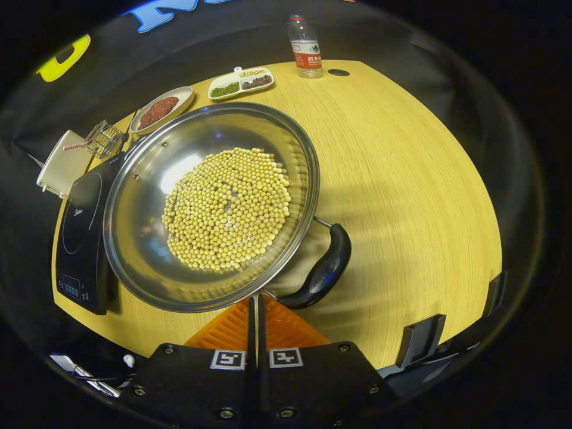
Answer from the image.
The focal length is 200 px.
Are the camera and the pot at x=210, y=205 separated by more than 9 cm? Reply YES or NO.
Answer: YES
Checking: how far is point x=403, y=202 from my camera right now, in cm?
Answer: It's 21.3 cm away.
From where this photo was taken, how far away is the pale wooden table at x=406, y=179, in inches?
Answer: Roughly 8.9 in.
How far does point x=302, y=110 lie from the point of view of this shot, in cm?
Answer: 29.6 cm from the camera.
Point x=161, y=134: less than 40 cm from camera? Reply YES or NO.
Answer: YES
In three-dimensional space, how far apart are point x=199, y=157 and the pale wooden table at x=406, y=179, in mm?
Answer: I'd say 292 mm.
